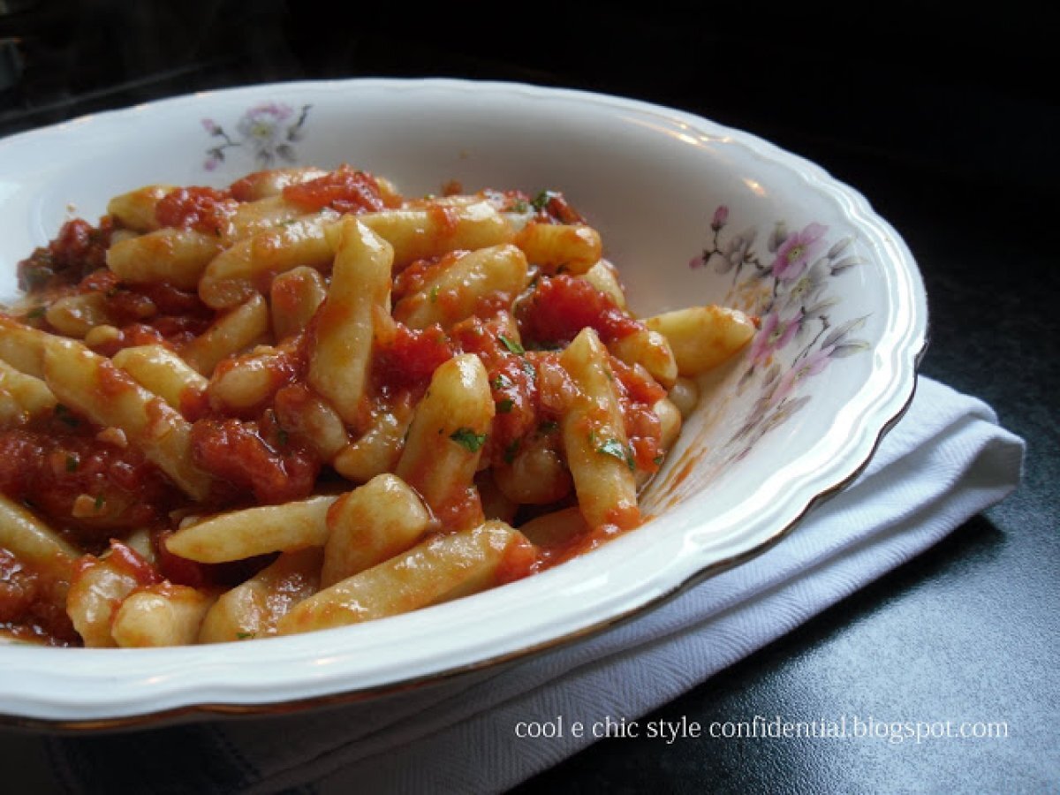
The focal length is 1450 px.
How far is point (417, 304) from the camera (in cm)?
30.5
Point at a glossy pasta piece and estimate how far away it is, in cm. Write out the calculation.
Position in the image: (409, 579)
Endpoints: (280, 627), (524, 539)
Size in pixels = √((524 - 280)² + (627 - 539)²) = 259 px
True size ≈ 4.6 cm
Depth = focal length · true size / size in pixels = 1450 · 4.6 / 259 = 25.8 cm
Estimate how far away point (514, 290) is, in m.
0.314
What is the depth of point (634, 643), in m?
0.276
